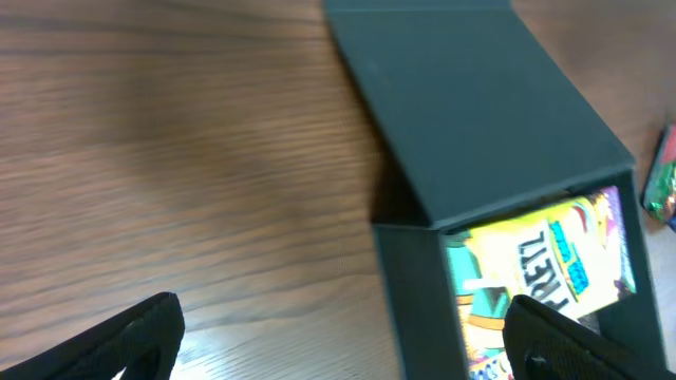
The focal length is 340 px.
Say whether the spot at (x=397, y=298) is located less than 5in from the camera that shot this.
no
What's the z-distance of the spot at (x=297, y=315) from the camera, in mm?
241mm
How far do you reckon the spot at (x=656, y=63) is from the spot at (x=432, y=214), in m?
0.447m
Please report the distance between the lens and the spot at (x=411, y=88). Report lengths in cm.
23.8cm
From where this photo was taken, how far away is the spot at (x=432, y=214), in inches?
7.6in
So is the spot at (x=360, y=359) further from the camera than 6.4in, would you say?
yes
